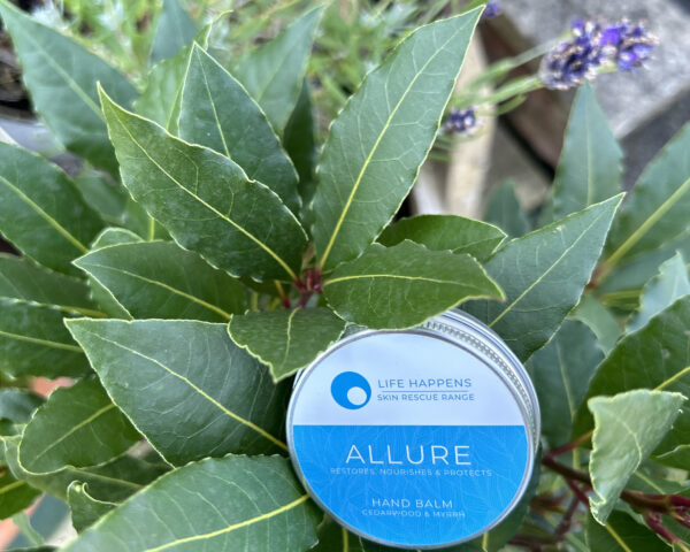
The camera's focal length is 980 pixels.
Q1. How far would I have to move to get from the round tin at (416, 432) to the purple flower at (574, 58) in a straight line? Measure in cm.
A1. around 15.7 cm

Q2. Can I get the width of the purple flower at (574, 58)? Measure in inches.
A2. around 0.7 in

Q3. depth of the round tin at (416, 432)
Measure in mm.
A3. around 256 mm

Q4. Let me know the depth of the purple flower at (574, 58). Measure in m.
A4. around 0.342 m

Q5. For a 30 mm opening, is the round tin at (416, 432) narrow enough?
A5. no

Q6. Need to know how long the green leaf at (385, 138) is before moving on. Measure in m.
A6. around 0.080 m

